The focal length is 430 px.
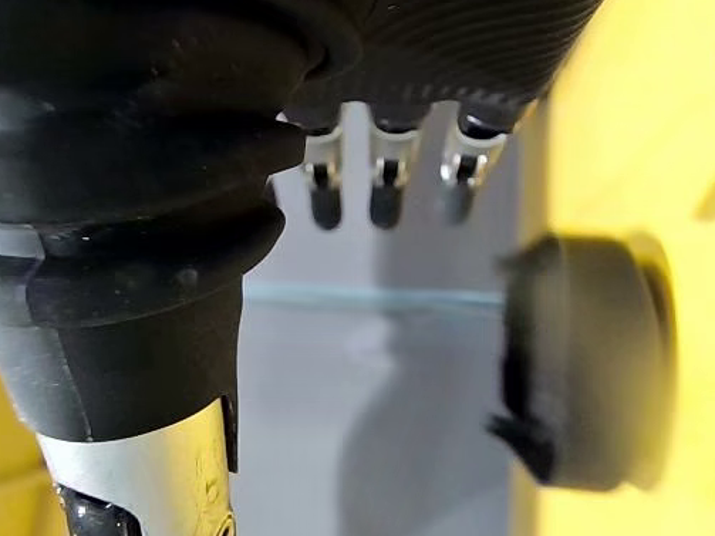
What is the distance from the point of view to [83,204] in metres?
0.045

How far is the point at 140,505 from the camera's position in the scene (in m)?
0.070

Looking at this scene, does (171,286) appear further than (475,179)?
No

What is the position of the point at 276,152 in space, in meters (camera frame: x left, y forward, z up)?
(0.011, 0.060, 0.016)

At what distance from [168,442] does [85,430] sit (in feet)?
0.040

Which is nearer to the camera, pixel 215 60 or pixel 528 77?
pixel 215 60

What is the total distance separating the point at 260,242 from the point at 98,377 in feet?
0.098

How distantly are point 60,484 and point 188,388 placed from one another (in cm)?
2.9

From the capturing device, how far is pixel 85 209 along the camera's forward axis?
0.046 meters

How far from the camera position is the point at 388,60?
71 millimetres

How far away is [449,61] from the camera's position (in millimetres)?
72

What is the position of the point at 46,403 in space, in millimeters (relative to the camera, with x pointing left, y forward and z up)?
(46, 61, -20)

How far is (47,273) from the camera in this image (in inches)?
1.98

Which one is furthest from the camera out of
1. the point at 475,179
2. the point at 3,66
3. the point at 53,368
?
the point at 475,179

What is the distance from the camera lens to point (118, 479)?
0.067 meters

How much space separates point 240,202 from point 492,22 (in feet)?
0.147

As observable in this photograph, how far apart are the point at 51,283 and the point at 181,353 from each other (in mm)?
20

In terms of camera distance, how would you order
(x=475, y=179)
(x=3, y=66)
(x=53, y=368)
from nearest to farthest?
(x=3, y=66), (x=53, y=368), (x=475, y=179)

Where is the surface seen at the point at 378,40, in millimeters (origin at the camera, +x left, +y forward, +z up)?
(-3, 66, 34)

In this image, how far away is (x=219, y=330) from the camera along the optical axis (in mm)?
67

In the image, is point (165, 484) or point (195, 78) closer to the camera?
point (195, 78)

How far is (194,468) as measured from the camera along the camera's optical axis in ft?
0.236
